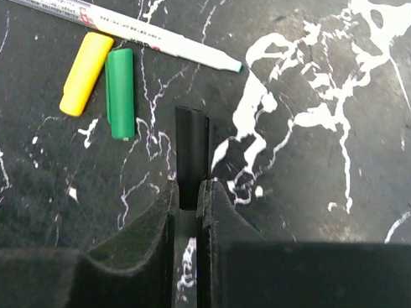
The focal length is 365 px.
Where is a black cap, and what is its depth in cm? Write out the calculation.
Pixel: (192, 147)
Edges: (176, 158), (208, 157)
Size in the image = √((208 − 176)² + (158 − 157)²) = 32 px
Physical size ≈ 1.3 cm
Distance from the camera = focal length × physical size / size in the image = 365 × 1.3 / 32 = 14.8 cm
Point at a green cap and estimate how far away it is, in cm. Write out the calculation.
Pixel: (119, 92)
Edges: (119, 49), (121, 140)
Size in the image = √((121 − 119)² + (140 − 49)²) = 91 px
Physical size ≈ 4.2 cm
Distance from the camera = focal length × physical size / size in the image = 365 × 4.2 / 91 = 16.8 cm
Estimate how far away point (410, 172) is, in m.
0.166
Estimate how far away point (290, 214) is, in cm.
17.8
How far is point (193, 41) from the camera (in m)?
0.168
